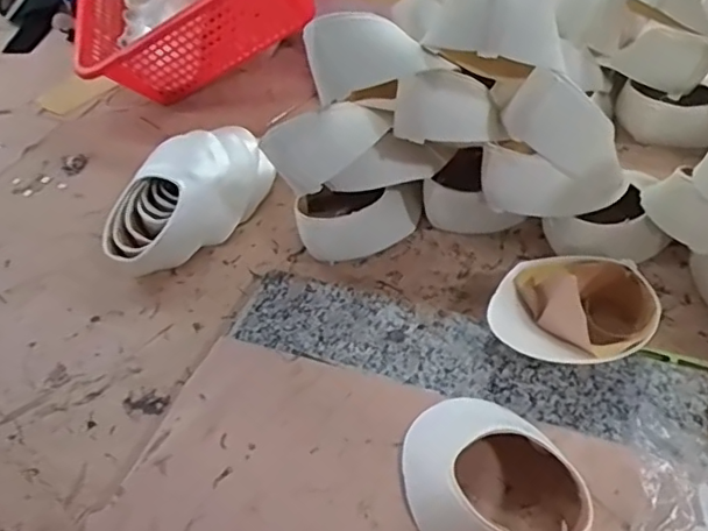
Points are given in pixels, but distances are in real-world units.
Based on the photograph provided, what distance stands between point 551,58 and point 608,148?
0.107 metres

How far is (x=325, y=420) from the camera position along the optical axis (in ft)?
1.638

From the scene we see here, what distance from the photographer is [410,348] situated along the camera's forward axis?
1.771 feet

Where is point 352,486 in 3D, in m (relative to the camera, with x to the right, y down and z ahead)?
(-0.001, 0.156, 0.458)

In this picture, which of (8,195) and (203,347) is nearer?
(203,347)

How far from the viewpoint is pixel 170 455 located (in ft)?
1.592

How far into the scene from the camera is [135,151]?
0.827m

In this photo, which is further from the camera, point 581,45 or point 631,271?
point 581,45

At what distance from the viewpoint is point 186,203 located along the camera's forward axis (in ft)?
2.095

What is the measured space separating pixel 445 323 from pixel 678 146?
37.3 cm

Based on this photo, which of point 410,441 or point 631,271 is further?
point 631,271

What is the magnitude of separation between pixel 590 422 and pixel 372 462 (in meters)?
0.165

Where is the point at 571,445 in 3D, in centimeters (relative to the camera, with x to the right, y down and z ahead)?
(15.6, 13.0, 46.3)

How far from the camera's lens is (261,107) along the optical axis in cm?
87.6

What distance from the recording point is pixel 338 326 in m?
0.562

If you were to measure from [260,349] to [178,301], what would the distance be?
0.399ft

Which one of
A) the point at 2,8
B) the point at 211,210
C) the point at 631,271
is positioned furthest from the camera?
the point at 2,8

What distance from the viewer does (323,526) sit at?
441 millimetres

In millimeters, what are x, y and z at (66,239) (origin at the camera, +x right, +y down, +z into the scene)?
(-303, -28, 697)

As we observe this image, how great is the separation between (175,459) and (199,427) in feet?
0.094

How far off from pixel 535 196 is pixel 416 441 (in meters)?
0.241

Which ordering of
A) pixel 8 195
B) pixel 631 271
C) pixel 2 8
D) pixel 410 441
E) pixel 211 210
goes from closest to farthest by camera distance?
pixel 410 441 < pixel 631 271 < pixel 211 210 < pixel 8 195 < pixel 2 8

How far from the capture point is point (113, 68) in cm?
78.7
